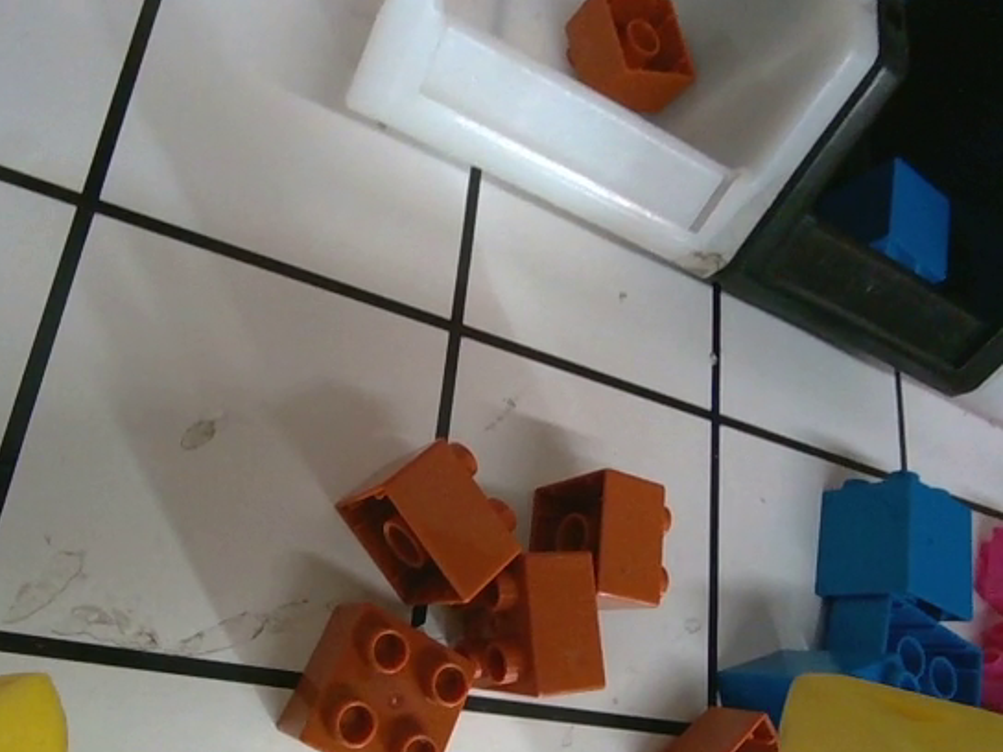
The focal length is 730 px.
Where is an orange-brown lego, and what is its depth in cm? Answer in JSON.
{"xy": [382, 690], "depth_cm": 15.6}
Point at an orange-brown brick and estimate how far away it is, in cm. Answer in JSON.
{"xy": [439, 540], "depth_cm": 15.6}
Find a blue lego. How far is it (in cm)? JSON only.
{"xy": [895, 537], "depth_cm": 22.9}
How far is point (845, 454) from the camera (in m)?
0.269
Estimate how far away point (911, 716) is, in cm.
7.7
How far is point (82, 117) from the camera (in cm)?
17.6
